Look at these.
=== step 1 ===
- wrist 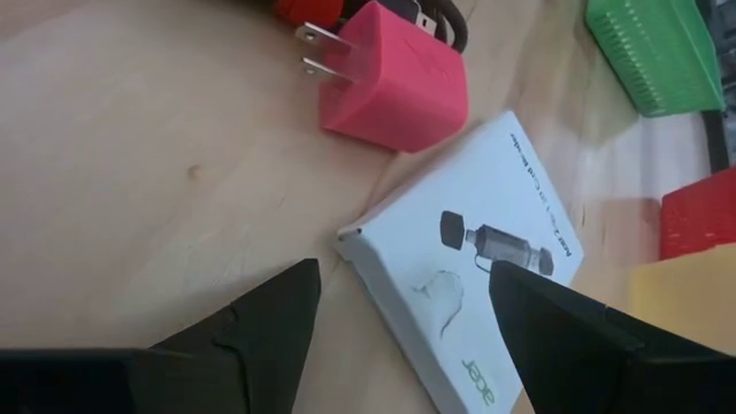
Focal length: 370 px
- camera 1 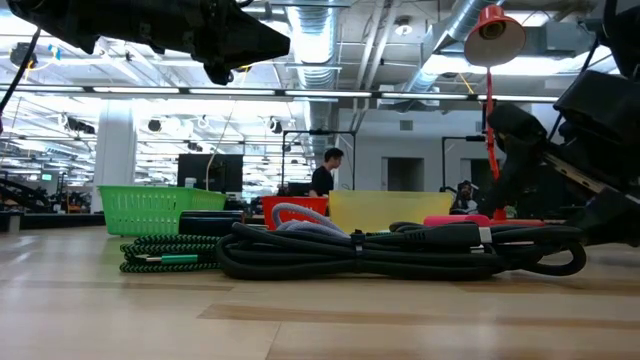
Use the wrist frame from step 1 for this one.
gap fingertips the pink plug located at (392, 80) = 54 mm
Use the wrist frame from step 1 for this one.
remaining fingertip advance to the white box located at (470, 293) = 8 mm
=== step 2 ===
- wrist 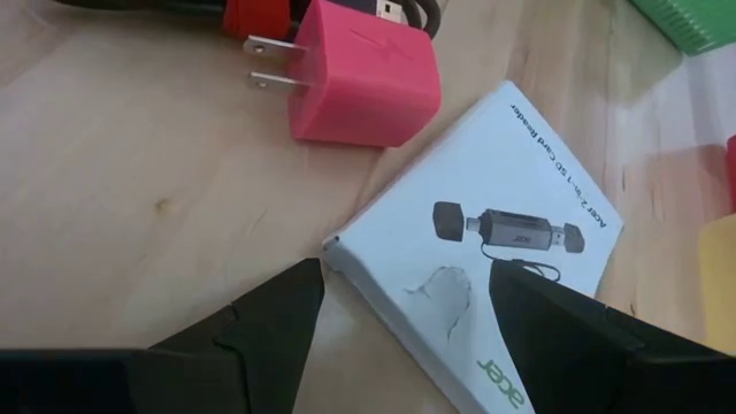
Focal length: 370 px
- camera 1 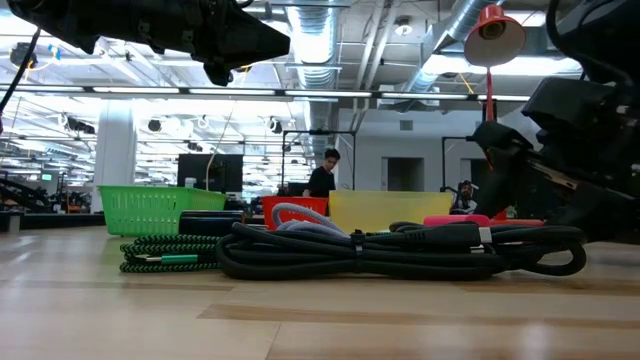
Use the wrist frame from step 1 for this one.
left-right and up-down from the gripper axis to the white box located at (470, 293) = 22 mm right; 12 mm down
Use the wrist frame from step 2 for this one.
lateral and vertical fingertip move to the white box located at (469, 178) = 22 mm right; 23 mm up
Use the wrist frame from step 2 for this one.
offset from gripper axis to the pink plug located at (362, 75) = 12 mm left; 54 mm up
